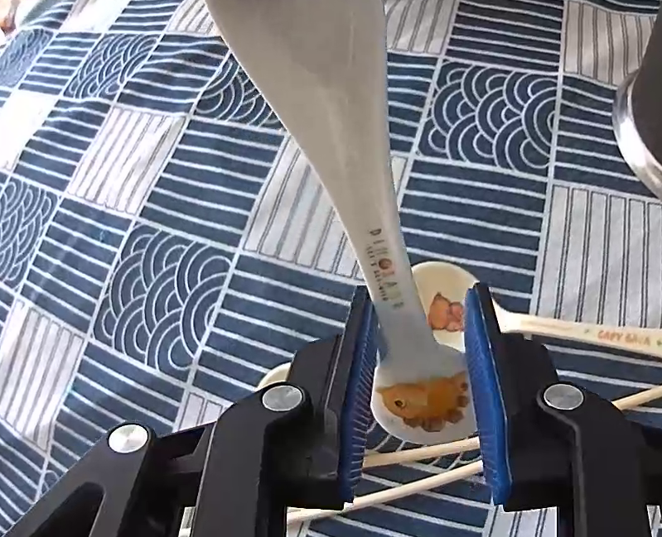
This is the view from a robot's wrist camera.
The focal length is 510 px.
The distance from the camera to the spot at <577, 9> is 10.8 inches.
The distance from the camera to the spot at <465, 285> is 8.7 inches.
The distance from the camera to the spot at <635, 390> is 7.5 inches.
The distance from the camera to the spot at <213, 238> is 10.6 inches.
The distance from the camera to the spot at <269, 5> is 3.5 inches.
The distance from the camera to the spot at <277, 166> is 10.9 inches.
The 3D distance between the spot at <577, 9> and the spot at <76, 275> comes to 14.2 inches.
